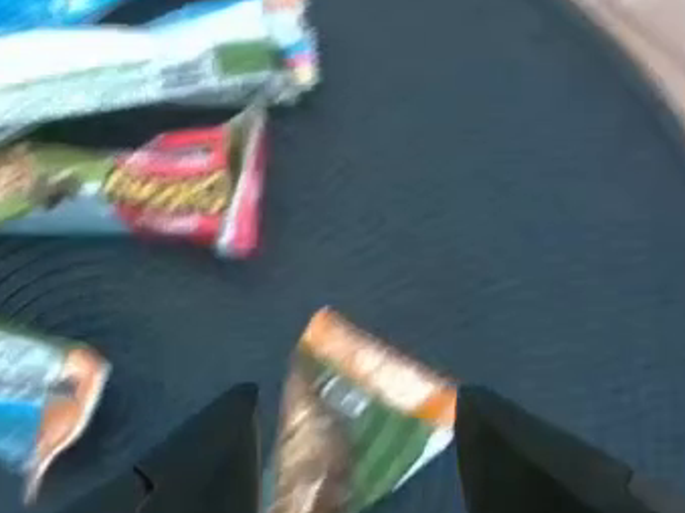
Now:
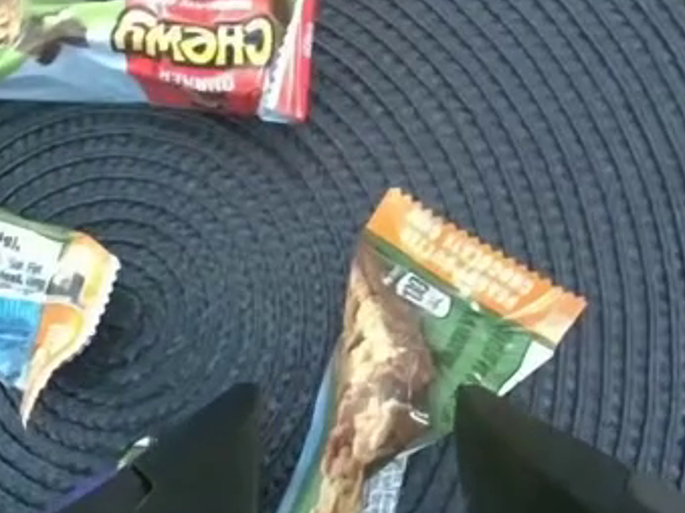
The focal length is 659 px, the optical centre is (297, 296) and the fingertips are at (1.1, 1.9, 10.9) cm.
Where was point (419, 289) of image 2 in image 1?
[342, 390]
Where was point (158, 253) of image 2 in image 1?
[140, 356]
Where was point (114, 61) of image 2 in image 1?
[102, 208]
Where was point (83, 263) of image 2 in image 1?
[80, 366]
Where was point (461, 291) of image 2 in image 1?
[375, 392]
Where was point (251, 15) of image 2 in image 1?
[212, 170]
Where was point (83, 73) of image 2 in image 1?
[78, 216]
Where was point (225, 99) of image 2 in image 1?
[188, 237]
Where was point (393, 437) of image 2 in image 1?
[319, 509]
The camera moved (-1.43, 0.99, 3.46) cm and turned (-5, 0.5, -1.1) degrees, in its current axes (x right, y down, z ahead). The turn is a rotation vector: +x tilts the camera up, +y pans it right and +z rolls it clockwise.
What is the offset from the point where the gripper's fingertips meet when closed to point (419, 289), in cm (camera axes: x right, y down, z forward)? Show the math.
Same point in image 1: (342, 390)
Lens distortion: small
Without the rotation = (342, 390) rotated by (5, -0.5, 1.1) degrees = (335, 333)
Disparity in x = 335 − 419 = -84 px
Pixels from centre = 335 − 297 = 38 px
Depth = (focal length × move right − pixels from centre × move ahead) / disparity = (659 × (-1.43) − 38 × 3.46) / (-84) = (-942.37 − 131.48) / (-84) = -1073.85 / (-84) = 12.8 cm
Right of the camera = (x − centre x) × depth / focal length = (419 − 297) × 12.8 / 659 = 2.4 cm
Down from the camera = (y − centre y) × depth / focal length = (289 − 296) × 12.8 / 659 = -0.1 cm
Offset = (right, down, depth) − fingertips = (2.4, -0.1, 12.8) − (1.1, 1.9, 10.9) = (1.3, -2.0, 1.9) cm
If I closed now, would that point be between the fingertips? no
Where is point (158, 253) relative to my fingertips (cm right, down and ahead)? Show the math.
Same point in image 1: (140, 356)
Lens distortion: small
Without the rotation = (140, 356) rotated by (5, -0.5, 1.1) degrees = (134, 295)
Disparity in y = 295 − 253 = 42 px
Pixels from centre = 295 − 296 = -1 px
Depth = (focal length × move down − pixels from centre × move ahead) / disparity = (659 × 0.99 − (-1) × 3.46) / 42 = (652.41 − (-3.46)) / 42 = 655.87 / 42 = 15.6 cm
Right of the camera = (x − centre x) × depth / focal length = (158 − 297) × 15.6 / 659 = -3.3 cm
Down from the camera = (y − centre y) × depth / focal length = (253 − 296) × 15.6 / 659 = -1.0 cm
Offset = (right, down, depth) − fingertips = (-3.3, -1.0, 15.6) − (1.1, 1.9, 10.9) = (-4.4, -2.9, 4.7) cm
If I closed now, would that point be between the fingertips? no
